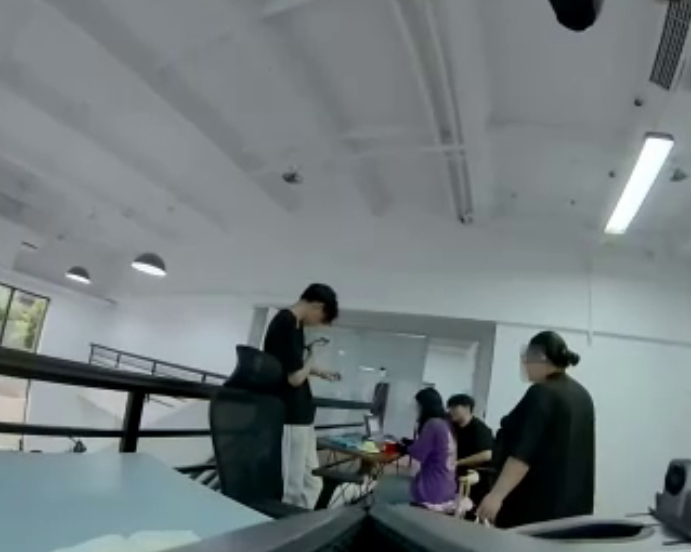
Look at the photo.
Input: Has pixel [235, 185] got more than 7 meters of space between it and the camera? Return a boolean.
Output: False
Input: Estimate the real-world distance between the notebook at [122, 550] and pixel [499, 330]. Use metres. Use a full sentence.
Output: The notebook at [122, 550] and pixel [499, 330] sit about 3.87 meters from each other.
Input: Any idea how far pixel [429, 96] is from pixel [235, 185] (metres)? Use a full sentence.
Output: The vector from pixel [429, 96] to pixel [235, 185] has a length of 3.02 meters.
Input: Between the notebook at [122, 550] and pixel [429, 96], which is nearer the lens? Use a full sentence.
Output: Checking pixel [429, 96] against the notebook at [122, 550], the one with less depth is the notebook at [122, 550].
Input: does pixel [204, 185] sit closer to the lens than pixel [180, 282] does
Return a boolean.
Output: True
Input: Estimate the camera's range to pixel [657, 475]. Use metres. Use a full sentence.
Output: The camera depth at pixel [657, 475] is 2.25 meters.
Input: Measure the straight-line distance from pixel [510, 286] to pixel [657, 475]. Use metres. Use a full sentence.
Output: The distance from pixel [510, 286] to pixel [657, 475] is 2.80 meters.
